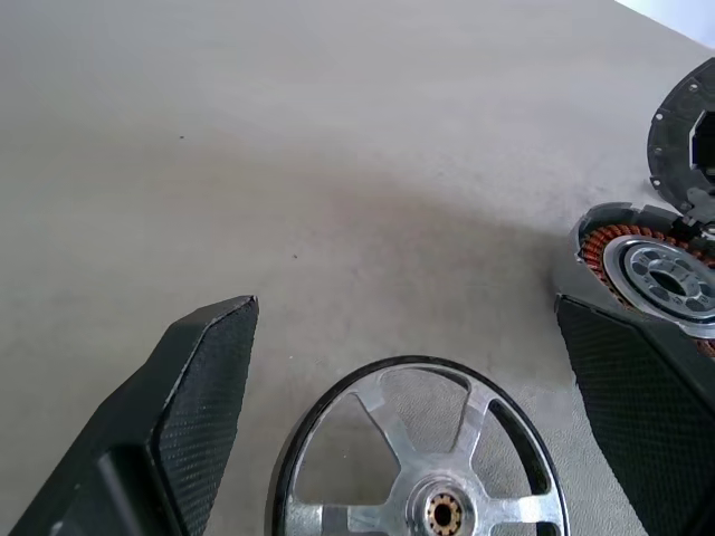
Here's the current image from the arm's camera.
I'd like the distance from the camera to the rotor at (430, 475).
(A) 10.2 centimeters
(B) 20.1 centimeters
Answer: A
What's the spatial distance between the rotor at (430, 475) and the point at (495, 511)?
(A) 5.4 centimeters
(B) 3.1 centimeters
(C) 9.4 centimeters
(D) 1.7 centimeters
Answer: D
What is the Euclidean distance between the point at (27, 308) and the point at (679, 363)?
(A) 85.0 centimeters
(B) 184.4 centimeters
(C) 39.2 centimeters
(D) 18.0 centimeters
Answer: D
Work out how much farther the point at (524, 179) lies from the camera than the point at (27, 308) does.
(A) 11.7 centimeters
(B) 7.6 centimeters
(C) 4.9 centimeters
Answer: A
